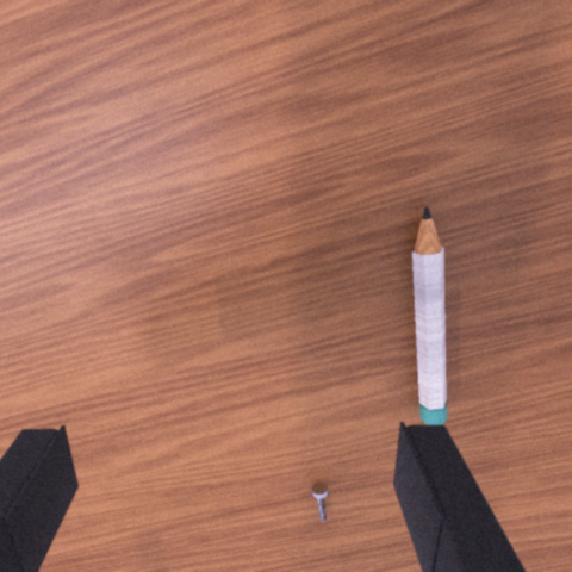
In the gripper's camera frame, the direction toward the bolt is down.
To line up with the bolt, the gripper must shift right.
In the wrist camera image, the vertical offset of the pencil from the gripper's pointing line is 19 millimetres up.
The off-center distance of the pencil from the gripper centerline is 67 millimetres to the right.
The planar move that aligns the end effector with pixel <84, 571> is 85 millimetres to the left and 138 millimetres down.
